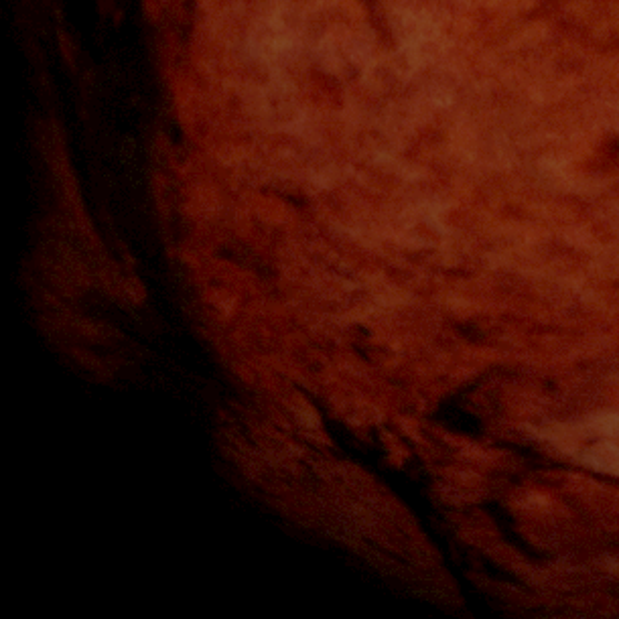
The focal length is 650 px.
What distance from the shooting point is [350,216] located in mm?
3851

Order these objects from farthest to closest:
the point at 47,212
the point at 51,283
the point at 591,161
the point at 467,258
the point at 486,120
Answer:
1. the point at 51,283
2. the point at 47,212
3. the point at 467,258
4. the point at 486,120
5. the point at 591,161

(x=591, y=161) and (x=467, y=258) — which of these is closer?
(x=591, y=161)

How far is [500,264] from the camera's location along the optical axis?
340cm

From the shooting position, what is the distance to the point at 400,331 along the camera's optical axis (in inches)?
158

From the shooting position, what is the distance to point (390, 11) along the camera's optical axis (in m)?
3.18

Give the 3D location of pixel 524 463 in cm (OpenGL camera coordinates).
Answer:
(138, -99, -390)

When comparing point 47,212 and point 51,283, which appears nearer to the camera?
point 47,212

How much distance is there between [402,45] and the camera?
3213 millimetres

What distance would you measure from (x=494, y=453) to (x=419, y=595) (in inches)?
94.8

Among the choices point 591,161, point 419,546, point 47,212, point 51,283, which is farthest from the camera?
point 51,283

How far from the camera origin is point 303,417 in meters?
5.00

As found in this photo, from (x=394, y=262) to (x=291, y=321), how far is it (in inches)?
40.8

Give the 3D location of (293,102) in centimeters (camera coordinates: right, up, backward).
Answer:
(-5, 109, -374)

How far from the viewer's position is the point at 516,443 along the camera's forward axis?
387 centimetres

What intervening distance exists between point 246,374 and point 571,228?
290 cm

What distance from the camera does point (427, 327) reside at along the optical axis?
387 cm

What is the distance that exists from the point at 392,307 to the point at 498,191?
40.6 inches

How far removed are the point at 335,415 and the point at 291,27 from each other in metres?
2.51

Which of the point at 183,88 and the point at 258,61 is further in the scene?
the point at 183,88

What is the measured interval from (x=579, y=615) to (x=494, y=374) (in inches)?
86.3

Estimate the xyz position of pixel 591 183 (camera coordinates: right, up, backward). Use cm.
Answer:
(133, 59, -294)

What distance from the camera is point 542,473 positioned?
386 cm
